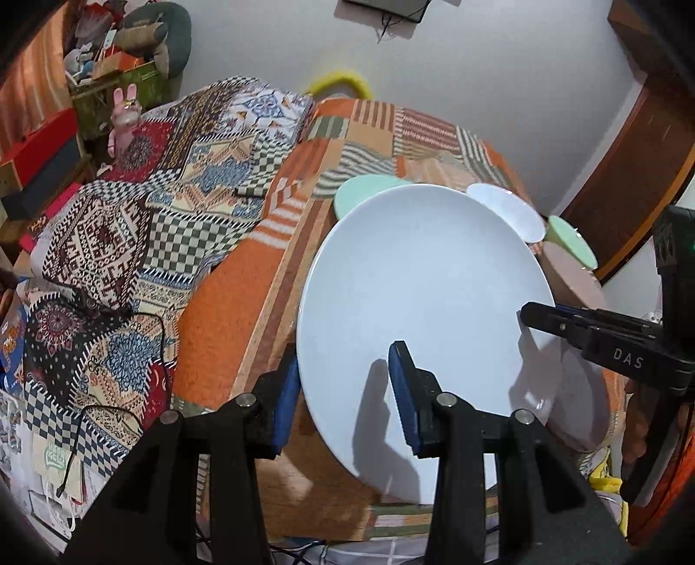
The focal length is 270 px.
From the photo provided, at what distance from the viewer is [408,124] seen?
652mm

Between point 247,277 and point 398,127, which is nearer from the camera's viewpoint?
point 247,277

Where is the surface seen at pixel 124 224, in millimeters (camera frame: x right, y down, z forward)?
(-401, -102, 344)

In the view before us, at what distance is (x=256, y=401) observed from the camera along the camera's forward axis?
75 millimetres

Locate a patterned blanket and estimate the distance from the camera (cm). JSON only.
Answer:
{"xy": [129, 242], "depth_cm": 35.0}

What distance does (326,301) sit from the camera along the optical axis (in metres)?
0.120

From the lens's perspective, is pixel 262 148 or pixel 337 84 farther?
pixel 337 84

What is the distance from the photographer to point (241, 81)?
22.33 inches

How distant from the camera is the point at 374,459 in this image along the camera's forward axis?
0.323 ft

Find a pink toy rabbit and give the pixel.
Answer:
(123, 117)

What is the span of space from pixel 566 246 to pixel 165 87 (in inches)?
65.91

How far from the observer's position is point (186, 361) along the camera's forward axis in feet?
0.607

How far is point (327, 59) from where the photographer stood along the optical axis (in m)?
1.015

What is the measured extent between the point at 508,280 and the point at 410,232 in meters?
0.088

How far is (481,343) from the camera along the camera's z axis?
15.7cm

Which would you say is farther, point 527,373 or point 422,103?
point 422,103

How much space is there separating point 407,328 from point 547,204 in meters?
2.575

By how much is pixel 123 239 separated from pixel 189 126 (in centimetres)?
34.3

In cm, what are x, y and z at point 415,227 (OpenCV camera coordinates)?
(4.0, -3.2, 15.4)

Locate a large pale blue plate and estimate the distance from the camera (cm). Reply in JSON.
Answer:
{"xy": [426, 304], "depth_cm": 15.1}
